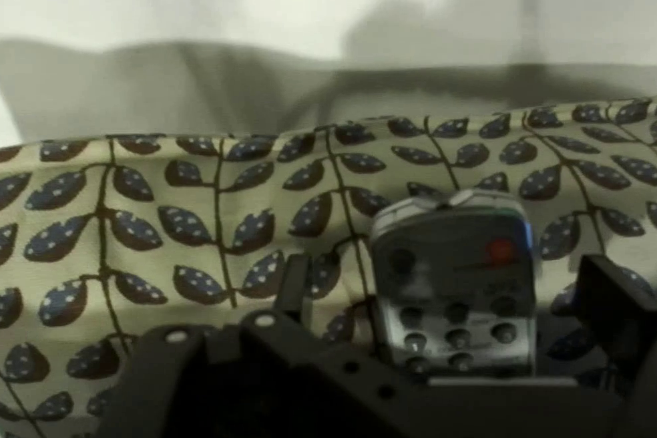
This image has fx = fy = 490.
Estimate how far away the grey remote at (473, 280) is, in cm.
14.4
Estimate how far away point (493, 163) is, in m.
0.189
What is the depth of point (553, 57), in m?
0.258
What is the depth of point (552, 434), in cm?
8.3
